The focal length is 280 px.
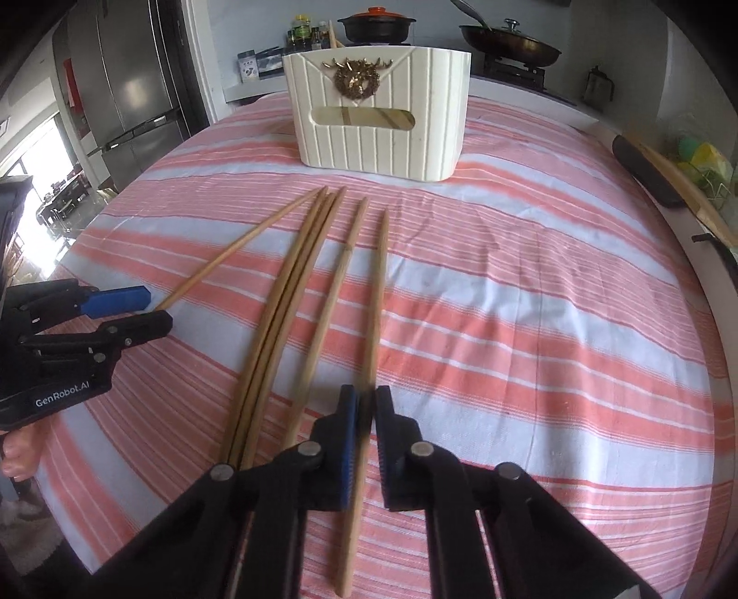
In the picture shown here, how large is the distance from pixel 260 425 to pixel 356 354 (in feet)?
0.19

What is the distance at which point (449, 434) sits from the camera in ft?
0.37

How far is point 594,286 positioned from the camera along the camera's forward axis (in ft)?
0.50

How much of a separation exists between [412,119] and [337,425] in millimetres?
218

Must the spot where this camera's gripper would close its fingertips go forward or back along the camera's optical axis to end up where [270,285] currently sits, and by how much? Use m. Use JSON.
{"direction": "forward", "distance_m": 0.035}

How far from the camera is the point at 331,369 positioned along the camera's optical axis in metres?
0.13

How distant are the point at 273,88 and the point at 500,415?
85.2cm

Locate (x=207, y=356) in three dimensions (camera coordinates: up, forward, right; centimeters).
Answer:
(-2.1, 13.9, -8.6)

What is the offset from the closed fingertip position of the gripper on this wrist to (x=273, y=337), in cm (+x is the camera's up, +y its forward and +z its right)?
(2.6, 1.3, -4.8)

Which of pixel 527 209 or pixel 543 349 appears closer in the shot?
pixel 543 349

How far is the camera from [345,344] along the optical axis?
14.1 cm

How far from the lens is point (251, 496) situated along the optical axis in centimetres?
6.2

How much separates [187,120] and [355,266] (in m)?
0.93

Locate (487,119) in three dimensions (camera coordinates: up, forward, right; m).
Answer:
(0.332, 0.352, 0.205)

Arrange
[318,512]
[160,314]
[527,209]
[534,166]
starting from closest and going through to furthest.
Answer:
[318,512] < [160,314] < [527,209] < [534,166]

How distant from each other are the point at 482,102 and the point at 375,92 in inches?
18.08

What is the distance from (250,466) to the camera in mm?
106

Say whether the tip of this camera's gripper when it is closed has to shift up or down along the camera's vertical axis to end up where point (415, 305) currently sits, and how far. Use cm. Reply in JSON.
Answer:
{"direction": "up", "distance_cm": 4.3}

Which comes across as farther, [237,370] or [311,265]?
[311,265]

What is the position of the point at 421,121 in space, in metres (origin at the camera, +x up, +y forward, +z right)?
(0.152, 0.177, 0.044)

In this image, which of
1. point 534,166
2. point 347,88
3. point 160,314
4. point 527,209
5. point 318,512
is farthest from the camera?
point 534,166

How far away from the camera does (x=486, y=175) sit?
0.23m

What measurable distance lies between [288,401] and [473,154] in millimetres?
296

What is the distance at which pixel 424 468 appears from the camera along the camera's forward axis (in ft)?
0.23

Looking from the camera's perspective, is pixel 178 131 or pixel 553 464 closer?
pixel 553 464

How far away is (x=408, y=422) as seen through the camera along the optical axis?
92 mm

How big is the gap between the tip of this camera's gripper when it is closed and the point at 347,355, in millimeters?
22
